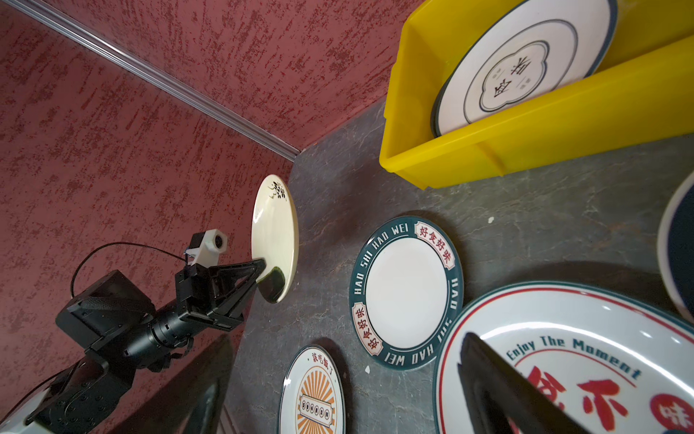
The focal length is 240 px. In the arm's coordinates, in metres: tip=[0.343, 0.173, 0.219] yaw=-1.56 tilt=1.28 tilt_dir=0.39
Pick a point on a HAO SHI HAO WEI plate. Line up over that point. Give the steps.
HAO SHI HAO WEI plate: pixel (406, 285)
Spot straight below the gripper: (536, 381)
Offset right in the image ≈ -0.109 m
Offset up in the image ≈ 0.105 m
Image right, in the arm's axes = (cos(yaw), sin(yaw)) = (cos(-1.56), sin(-1.56)) = (0.011, -1.000)
Image up, in the arm's axes = (-sin(yaw), cos(yaw)) = (1.000, 0.011)
Move = offset right × image right + offset up × image up = -0.109 × (0.011, -1.000) + 0.105 × (1.000, 0.011) = (0.104, 0.110) m
Goal = tip + move = (0.343, 0.173) + (0.104, 0.110) = (0.447, 0.283) m
Length of the move = √(0.104² + 0.110²) = 0.151 m
Lined up before moving (within 0.02 m)? 0.151 ≥ 0.02, so no
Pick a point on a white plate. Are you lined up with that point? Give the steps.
White plate: pixel (586, 341)
Spot straight below the gripper: (536, 381)
Offset right in the image ≈ 0.043 m
Offset up in the image ≈ 0.022 m
Image right, in the arm's axes = (cos(yaw), sin(yaw)) = (cos(-1.56), sin(-1.56)) = (0.011, -1.000)
Image up, in the arm's axes = (-sin(yaw), cos(yaw)) = (1.000, 0.011)
Move = offset right × image right + offset up × image up = 0.043 × (0.011, -1.000) + 0.022 × (1.000, 0.011) = (0.022, -0.043) m
Goal = tip + move = (0.343, 0.173) + (0.022, -0.043) = (0.365, 0.130) m
Length of the move = √(0.022² + (-0.043)²) = 0.048 m
Lined up (within 0.02 m)? 0.048 ≥ 0.02, so no
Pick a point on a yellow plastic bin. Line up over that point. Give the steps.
Yellow plastic bin: pixel (627, 106)
Spot straight below the gripper: (536, 381)
Offset right in the image ≈ 0.133 m
Offset up in the image ≈ 0.139 m
Image right, in the arm's axes = (cos(yaw), sin(yaw)) = (cos(-1.56), sin(-1.56)) = (0.011, -1.000)
Image up, in the arm's axes = (-sin(yaw), cos(yaw)) = (1.000, 0.011)
Move = offset right × image right + offset up × image up = 0.133 × (0.011, -1.000) + 0.139 × (1.000, 0.011) = (0.140, -0.131) m
Goal = tip + move = (0.343, 0.173) + (0.140, -0.131) = (0.483, 0.042) m
Length of the move = √(0.140² + (-0.131)²) = 0.192 m
Lined up before moving (within 0.02 m)? 0.192 ≥ 0.02, so no
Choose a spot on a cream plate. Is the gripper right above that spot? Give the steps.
Cream plate: pixel (275, 223)
Spot straight below the gripper: (536, 381)
Offset right in the image ≈ -0.201 m
Offset up in the image ≈ 0.178 m
Image right, in the arm's axes = (cos(yaw), sin(yaw)) = (cos(-1.56), sin(-1.56)) = (0.011, -1.000)
Image up, in the arm's axes = (-sin(yaw), cos(yaw)) = (1.000, 0.011)
Move = offset right × image right + offset up × image up = -0.201 × (0.011, -1.000) + 0.178 × (1.000, 0.011) = (0.176, 0.203) m
Goal = tip + move = (0.343, 0.173) + (0.176, 0.203) = (0.519, 0.376) m
Length of the move = √(0.176² + 0.203²) = 0.269 m
Lined up (within 0.02 m)? 0.269 ≥ 0.02, so no
